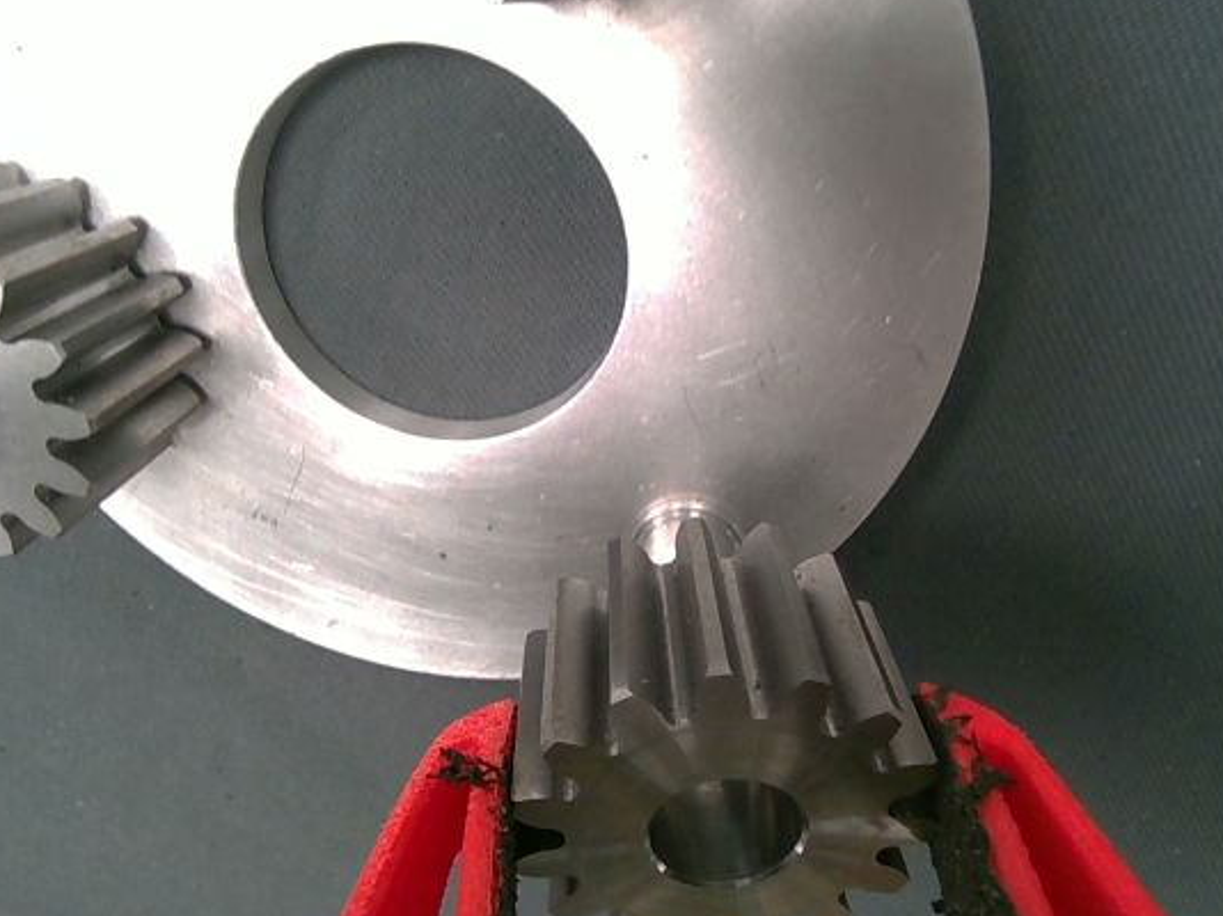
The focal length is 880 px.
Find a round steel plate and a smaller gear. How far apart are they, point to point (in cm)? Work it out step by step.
Round steel plate: at (777, 108), depth ≈ 10.1 cm
Smaller gear: at (44, 385), depth ≈ 9.5 cm
Gap in the image plane ≈ 8.7 cm
Depth gap = 10.1 - 9.5 = 0.6 cm
Straight-line distance = sqrt(gap in the image plane^2 + depth gap^2) = sqrt(8.7^2 + 0.6^2) = 8.7 cm
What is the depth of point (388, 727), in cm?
16.3
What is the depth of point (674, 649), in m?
0.08
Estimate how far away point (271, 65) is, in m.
0.10
